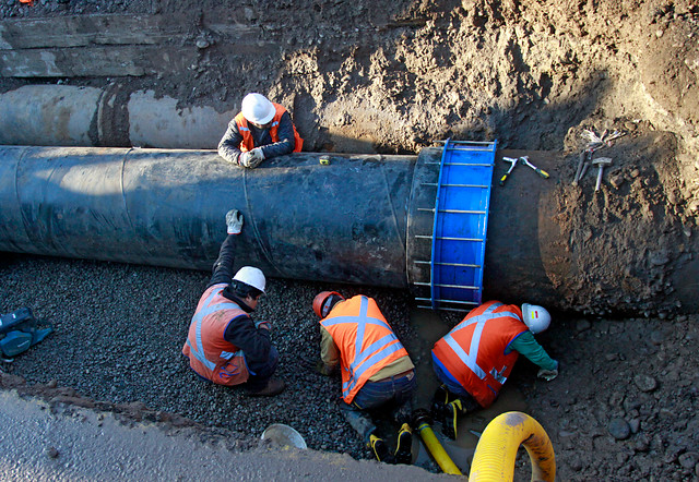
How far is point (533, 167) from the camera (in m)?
4.152
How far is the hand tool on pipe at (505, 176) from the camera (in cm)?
419.5
